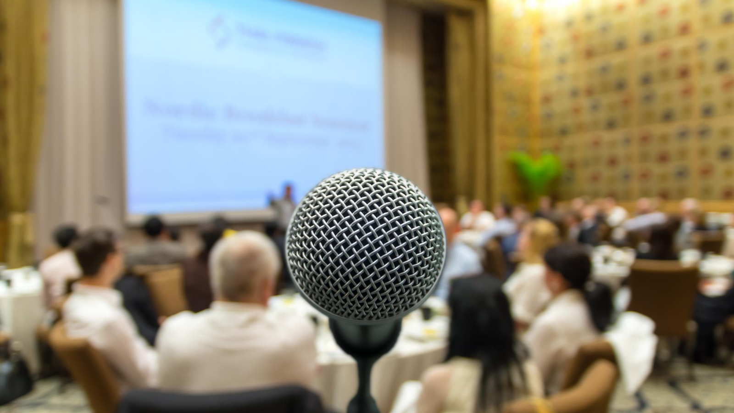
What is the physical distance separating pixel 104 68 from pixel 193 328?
22.4 ft

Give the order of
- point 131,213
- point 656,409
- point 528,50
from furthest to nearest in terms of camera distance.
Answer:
point 528,50 > point 131,213 > point 656,409

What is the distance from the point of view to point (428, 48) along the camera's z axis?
11.3 meters

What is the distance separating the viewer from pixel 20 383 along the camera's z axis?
3.58 m

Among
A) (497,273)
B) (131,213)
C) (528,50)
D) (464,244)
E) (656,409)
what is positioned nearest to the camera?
(656,409)

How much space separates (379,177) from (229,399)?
2.74 feet

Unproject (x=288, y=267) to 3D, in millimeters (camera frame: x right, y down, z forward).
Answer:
(-91, 71, 602)

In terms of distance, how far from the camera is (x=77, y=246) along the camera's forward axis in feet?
8.43

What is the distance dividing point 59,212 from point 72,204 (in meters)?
0.21

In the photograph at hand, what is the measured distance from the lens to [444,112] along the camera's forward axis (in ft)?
38.0

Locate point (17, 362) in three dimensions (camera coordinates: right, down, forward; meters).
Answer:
(-2.40, 1.07, 3.57)

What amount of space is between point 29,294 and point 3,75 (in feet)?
13.5

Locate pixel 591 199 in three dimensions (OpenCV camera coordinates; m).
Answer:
(4.88, -0.14, 11.29)

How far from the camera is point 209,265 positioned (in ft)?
11.2

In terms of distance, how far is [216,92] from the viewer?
7738 millimetres

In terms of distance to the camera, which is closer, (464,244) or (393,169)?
(464,244)

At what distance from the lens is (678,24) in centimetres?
986

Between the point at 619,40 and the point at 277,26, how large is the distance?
23.3 ft

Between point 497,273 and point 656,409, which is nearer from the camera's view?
point 656,409

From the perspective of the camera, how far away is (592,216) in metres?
8.14

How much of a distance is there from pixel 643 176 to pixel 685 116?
135 cm

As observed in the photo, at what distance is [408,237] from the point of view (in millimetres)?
574

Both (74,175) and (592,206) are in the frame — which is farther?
(592,206)
